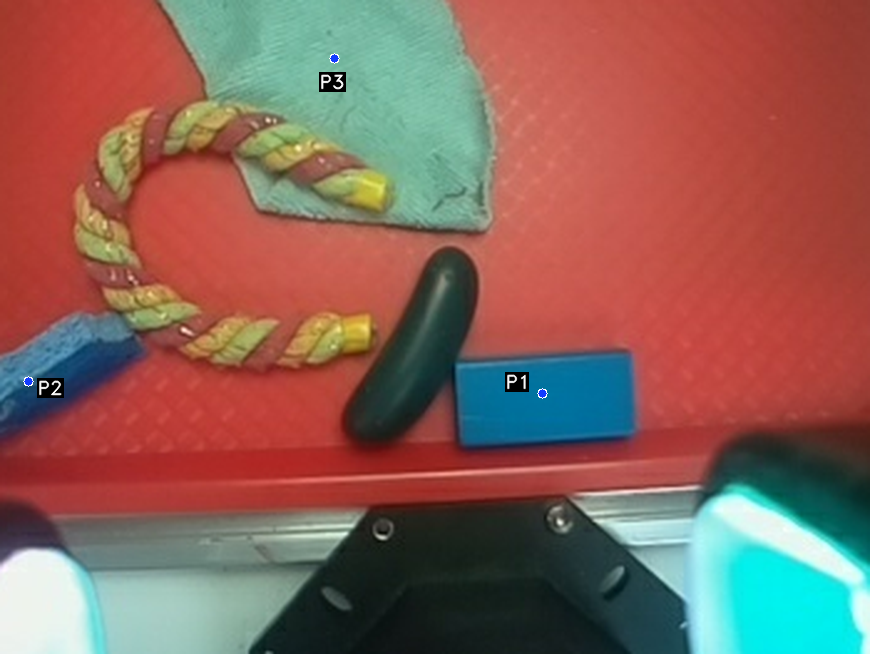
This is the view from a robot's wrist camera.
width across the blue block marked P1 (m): 0.03
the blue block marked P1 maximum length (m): 0.06
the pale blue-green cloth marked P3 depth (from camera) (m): 0.30
